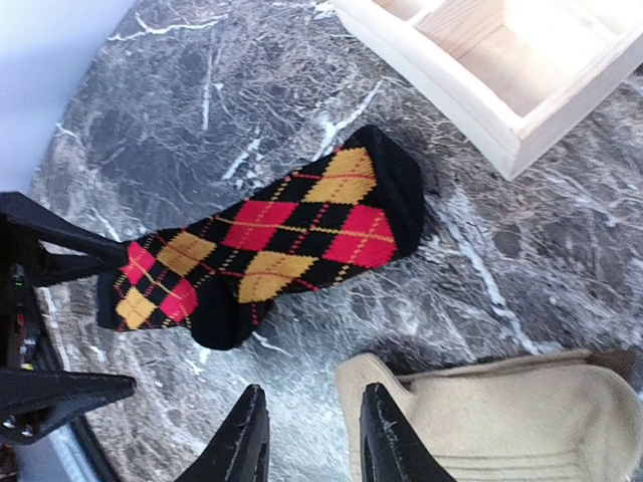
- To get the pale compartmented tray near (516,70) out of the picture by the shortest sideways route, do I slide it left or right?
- right
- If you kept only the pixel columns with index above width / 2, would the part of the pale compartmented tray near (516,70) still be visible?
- yes
